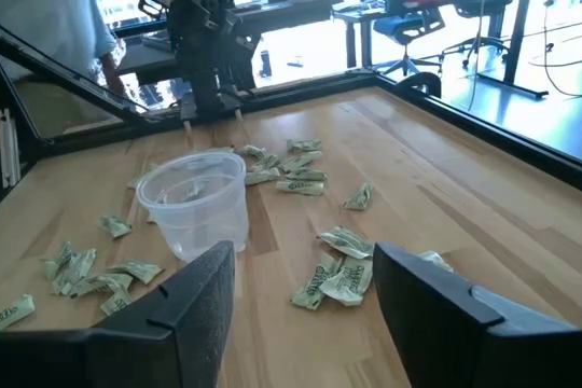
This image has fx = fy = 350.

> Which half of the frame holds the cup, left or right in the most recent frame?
left
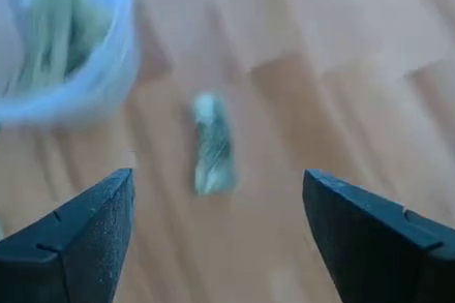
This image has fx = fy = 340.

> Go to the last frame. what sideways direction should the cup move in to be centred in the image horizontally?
right
